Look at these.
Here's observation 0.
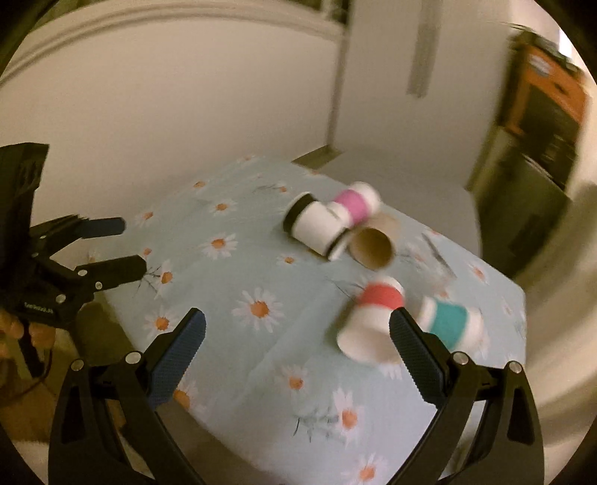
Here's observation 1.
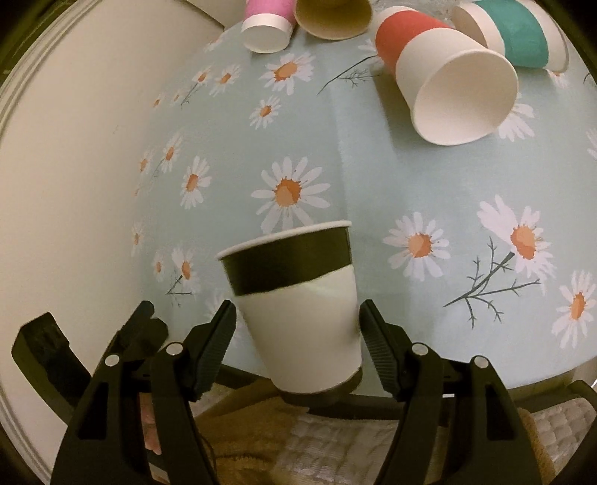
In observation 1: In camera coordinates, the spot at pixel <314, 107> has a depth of 6.4 inches.
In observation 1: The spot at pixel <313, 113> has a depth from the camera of 6.4 inches.
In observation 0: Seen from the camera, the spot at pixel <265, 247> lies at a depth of 14.1 inches.
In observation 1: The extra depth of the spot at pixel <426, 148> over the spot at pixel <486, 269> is 0.8 inches.
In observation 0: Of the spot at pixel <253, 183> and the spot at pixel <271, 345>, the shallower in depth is the spot at pixel <271, 345>.
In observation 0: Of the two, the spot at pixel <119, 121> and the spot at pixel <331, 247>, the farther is the spot at pixel <119, 121>.
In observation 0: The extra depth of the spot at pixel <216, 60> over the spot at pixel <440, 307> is 13.4 inches.
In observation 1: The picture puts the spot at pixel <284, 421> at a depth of 13.7 inches.
